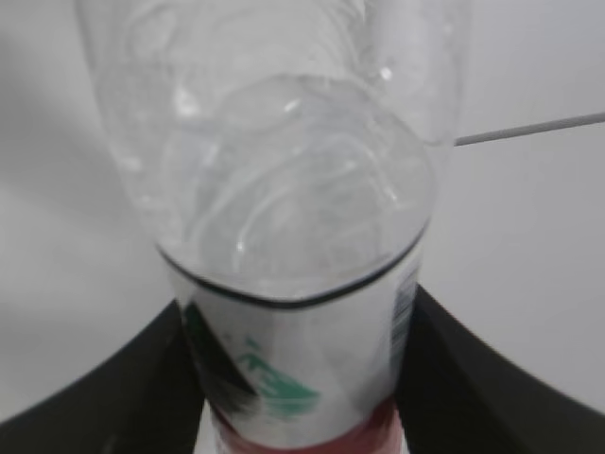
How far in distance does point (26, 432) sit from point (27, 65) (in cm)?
16.8

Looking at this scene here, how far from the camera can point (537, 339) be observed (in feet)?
0.932

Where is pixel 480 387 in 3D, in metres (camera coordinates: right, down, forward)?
(0.027, 0.027, 0.072)

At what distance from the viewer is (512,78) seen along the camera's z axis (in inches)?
12.10

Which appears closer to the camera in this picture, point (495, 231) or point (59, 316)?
point (59, 316)

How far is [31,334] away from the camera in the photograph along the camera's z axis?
6.78 inches

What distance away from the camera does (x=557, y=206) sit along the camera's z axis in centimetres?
30.2

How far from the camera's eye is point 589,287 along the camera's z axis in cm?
27.9

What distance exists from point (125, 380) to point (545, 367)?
27.2cm

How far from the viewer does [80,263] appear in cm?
19.0

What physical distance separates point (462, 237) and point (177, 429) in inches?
10.32

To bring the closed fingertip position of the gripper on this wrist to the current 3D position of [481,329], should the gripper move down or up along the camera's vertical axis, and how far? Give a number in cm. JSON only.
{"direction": "down", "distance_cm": 5.2}

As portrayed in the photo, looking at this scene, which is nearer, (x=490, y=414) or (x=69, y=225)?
(x=490, y=414)

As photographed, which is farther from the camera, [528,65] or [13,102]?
[528,65]

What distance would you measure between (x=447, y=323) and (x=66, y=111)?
6.90 inches

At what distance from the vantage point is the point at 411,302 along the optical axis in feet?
0.334

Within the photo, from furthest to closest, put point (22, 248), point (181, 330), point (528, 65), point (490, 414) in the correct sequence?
point (528, 65)
point (22, 248)
point (181, 330)
point (490, 414)

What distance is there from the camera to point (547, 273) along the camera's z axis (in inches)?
11.54

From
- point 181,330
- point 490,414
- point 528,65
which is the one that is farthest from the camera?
point 528,65

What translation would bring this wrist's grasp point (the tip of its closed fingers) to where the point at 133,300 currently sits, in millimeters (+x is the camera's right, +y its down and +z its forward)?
(-75, 15, 86)

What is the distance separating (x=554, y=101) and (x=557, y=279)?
11.4 centimetres

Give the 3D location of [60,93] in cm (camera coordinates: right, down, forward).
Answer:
(-10.1, -4.8, 19.4)

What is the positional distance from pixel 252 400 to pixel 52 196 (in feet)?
0.469

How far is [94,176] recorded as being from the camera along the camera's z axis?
20.0 centimetres

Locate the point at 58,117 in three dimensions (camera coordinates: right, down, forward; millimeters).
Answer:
(-101, -38, 191)

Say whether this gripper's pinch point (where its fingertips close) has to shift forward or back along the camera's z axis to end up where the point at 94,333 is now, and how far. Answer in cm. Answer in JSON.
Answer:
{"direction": "forward", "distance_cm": 7.2}

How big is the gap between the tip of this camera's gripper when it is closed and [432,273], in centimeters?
21.2
